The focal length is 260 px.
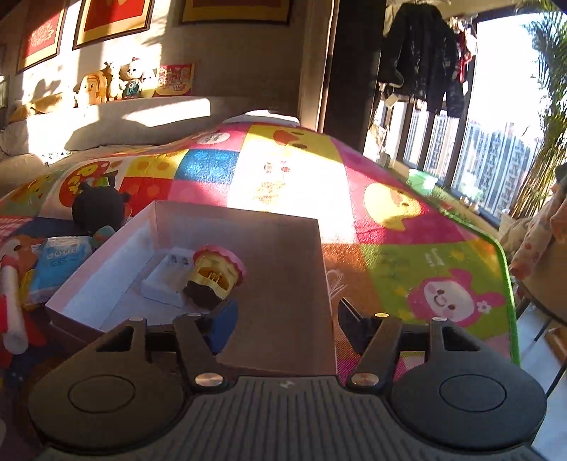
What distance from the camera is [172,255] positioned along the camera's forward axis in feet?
0.87

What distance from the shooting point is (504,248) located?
0.80 meters

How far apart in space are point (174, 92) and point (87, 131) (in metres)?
0.60

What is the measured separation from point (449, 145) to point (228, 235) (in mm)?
3109

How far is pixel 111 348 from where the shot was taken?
0.220 feet

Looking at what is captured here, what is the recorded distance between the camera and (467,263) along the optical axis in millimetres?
324

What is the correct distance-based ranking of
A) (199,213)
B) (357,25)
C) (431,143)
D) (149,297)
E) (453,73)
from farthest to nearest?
(431,143) > (453,73) > (357,25) > (199,213) > (149,297)

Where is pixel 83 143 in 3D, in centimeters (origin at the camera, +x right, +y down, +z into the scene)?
(-125.6, -59.0, 119.3)

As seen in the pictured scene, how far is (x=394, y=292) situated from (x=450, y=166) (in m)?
2.85

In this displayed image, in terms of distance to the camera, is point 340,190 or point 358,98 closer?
point 340,190

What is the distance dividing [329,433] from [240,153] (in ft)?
1.58

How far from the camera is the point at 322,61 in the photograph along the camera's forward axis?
35.54 inches

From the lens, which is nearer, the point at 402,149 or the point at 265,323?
the point at 265,323

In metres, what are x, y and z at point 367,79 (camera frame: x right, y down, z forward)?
(0.402, -0.791, 1.102)

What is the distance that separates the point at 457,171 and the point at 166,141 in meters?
2.77

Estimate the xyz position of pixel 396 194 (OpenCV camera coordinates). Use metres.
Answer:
(0.211, -0.085, 0.472)

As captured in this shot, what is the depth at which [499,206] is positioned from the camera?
5.942 ft

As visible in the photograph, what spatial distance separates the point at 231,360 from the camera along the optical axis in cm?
17.2

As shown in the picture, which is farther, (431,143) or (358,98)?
(431,143)

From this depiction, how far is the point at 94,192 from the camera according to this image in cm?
29.9

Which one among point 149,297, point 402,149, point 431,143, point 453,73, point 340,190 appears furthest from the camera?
point 402,149

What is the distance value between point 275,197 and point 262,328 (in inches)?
9.95

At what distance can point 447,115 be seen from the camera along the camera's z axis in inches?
60.71
